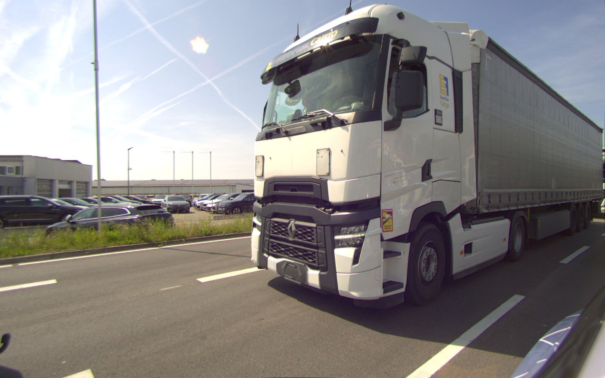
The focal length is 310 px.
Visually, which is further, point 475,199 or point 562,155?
point 562,155

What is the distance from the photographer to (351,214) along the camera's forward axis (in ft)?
11.1

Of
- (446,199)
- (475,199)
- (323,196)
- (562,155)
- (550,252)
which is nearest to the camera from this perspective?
(323,196)

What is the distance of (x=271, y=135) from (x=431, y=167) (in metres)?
2.24

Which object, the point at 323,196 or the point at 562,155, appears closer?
the point at 323,196

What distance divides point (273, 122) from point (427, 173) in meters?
2.23

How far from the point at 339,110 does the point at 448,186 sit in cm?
192

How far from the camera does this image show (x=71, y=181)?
165 feet

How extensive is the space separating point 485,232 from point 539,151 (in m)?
3.43

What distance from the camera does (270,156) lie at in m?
4.54

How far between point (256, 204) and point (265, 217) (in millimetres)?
313

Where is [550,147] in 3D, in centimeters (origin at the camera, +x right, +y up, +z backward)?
(623, 89, -773)

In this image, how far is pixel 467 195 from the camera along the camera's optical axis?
4766mm

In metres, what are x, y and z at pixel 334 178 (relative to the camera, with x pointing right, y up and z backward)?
(0.41, 0.08, -3.60)

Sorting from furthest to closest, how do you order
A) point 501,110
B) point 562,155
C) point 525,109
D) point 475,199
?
point 562,155
point 525,109
point 501,110
point 475,199

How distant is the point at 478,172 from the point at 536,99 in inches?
134

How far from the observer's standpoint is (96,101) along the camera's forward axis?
340 inches

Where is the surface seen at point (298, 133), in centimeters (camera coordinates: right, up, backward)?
(0, 64, -404)

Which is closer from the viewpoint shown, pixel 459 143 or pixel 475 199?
pixel 459 143

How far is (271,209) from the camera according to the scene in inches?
176

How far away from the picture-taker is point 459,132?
466 cm

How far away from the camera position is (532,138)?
22.1 feet

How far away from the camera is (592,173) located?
1164 centimetres
